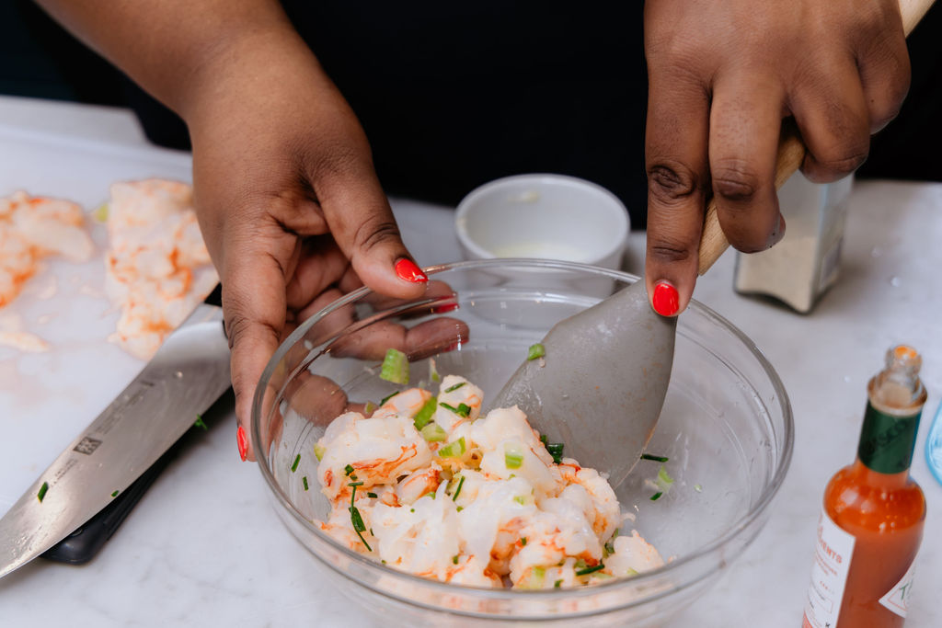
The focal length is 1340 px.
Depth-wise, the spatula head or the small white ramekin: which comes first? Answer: The spatula head.
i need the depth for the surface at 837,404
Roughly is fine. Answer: 566 millimeters.
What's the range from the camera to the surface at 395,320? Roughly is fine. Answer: 553 millimeters.
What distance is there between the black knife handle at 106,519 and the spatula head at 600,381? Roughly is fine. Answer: 198 millimeters.
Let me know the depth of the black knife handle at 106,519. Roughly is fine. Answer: 519 millimeters.
